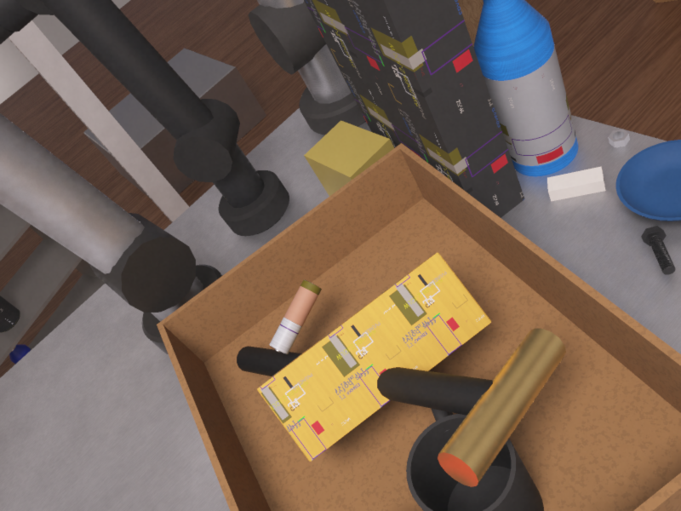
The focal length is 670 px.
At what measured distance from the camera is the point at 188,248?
25.89 inches

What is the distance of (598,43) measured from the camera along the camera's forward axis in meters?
2.173

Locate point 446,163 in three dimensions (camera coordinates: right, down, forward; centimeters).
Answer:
(9.5, -8.3, 59.7)

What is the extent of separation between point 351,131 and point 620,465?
42.7cm

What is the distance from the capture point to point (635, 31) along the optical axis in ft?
7.007

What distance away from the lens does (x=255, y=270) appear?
659 millimetres

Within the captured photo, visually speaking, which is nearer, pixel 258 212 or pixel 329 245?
pixel 329 245

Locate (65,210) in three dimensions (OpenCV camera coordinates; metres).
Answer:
(-0.239, -0.039, 0.579)

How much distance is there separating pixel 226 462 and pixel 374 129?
39.1cm

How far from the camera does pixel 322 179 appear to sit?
0.751m

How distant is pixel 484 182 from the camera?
613mm

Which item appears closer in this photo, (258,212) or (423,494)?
(423,494)

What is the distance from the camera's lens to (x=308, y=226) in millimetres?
660

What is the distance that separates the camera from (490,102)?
0.568 metres

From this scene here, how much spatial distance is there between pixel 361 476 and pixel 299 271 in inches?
9.02

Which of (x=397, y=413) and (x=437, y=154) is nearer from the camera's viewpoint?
(x=397, y=413)

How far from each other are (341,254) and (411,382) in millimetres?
261
